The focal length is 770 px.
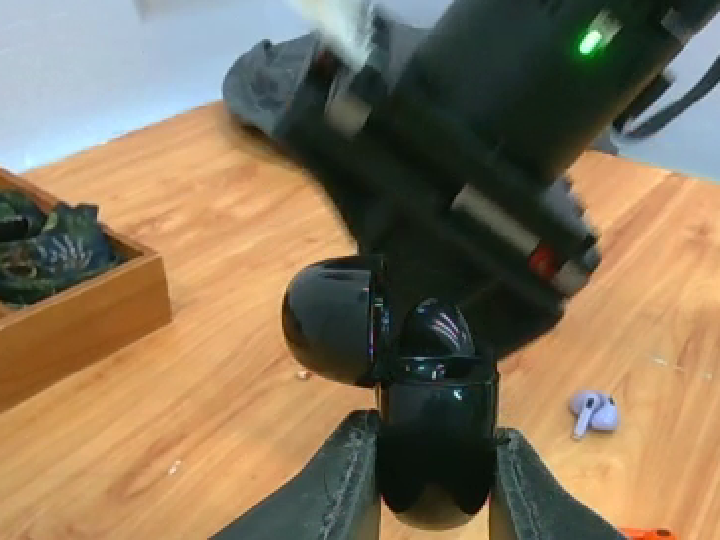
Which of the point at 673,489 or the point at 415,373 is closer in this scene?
the point at 415,373

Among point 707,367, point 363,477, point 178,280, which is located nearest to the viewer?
point 363,477

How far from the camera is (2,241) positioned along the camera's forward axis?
1.478 feet

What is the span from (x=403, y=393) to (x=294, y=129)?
10.3 centimetres

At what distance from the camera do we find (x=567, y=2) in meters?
0.19

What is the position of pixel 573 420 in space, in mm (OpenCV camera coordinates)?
(118, 84, 414)

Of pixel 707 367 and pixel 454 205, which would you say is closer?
pixel 454 205

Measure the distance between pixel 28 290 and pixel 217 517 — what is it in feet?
0.58

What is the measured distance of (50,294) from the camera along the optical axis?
0.45 m

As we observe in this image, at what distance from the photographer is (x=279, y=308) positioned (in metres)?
0.51

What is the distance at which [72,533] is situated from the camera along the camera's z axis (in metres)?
0.35

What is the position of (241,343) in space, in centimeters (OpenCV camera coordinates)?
(-7.1, 4.6, 47.7)

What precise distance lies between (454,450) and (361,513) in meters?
0.02

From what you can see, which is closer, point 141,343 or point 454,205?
point 454,205

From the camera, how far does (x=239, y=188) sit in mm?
662

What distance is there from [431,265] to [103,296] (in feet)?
0.89

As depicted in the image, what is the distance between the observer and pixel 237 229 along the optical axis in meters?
0.60

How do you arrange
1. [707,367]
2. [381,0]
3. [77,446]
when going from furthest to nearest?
[381,0], [707,367], [77,446]

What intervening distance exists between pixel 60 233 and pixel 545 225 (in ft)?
1.11

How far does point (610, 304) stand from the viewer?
0.51 metres

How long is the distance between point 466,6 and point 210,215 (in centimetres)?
43.6

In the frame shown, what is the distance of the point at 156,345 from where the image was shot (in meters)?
0.48

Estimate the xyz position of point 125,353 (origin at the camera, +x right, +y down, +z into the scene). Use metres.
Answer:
(-0.138, 0.050, 0.468)
